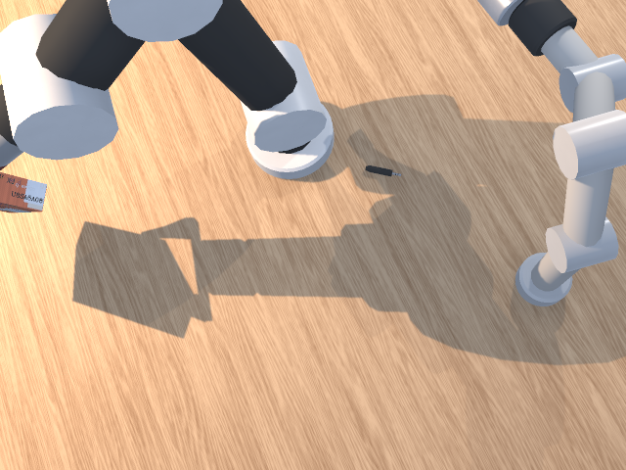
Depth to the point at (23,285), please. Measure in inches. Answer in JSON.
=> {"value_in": 38.3}
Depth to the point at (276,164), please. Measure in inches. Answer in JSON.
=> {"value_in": 37.4}
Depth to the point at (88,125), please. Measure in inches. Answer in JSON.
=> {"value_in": 25.6}
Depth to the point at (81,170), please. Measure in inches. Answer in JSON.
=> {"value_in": 40.2}
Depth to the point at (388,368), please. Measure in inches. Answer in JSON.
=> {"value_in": 34.7}
